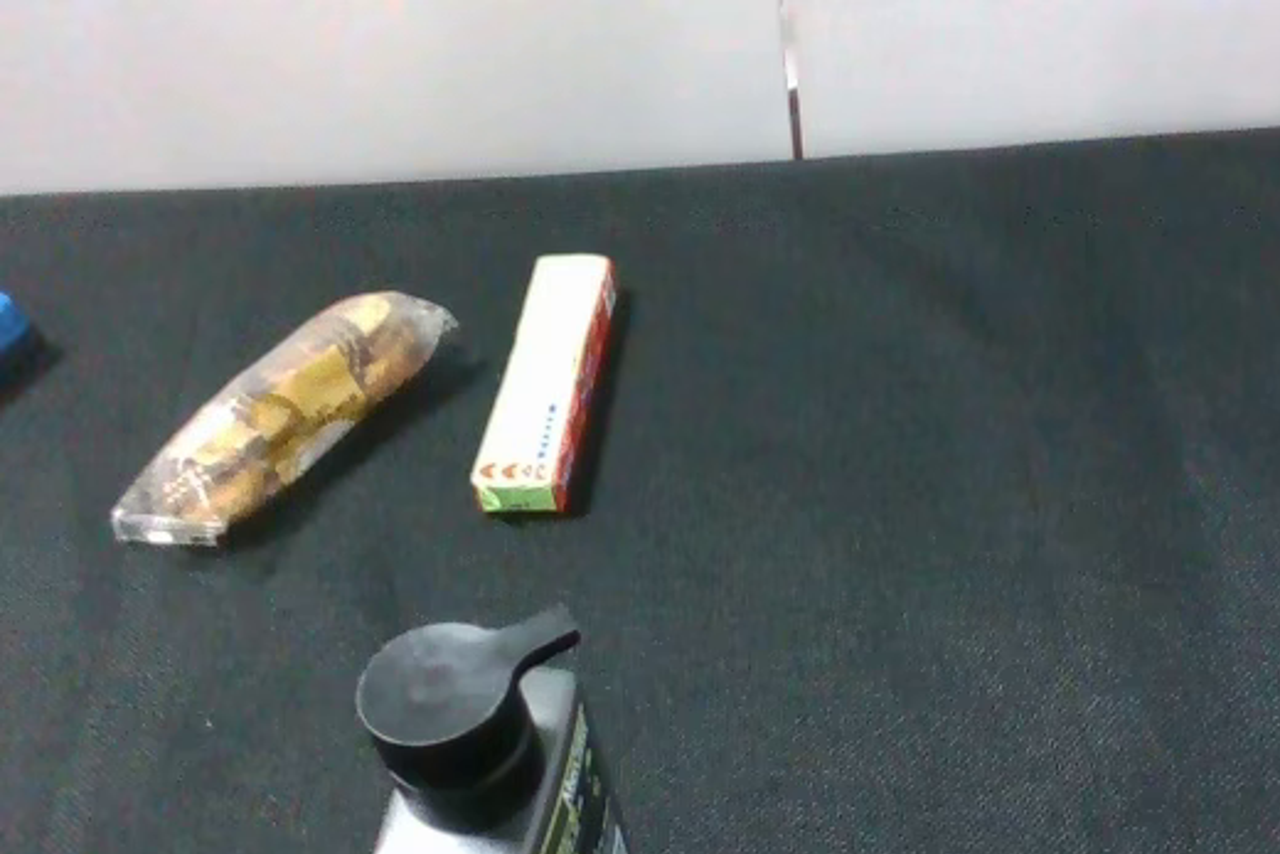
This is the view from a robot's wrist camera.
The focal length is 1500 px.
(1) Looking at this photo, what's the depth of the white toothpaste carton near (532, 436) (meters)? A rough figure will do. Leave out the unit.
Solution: 0.53
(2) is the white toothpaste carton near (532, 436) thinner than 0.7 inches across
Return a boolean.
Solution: False
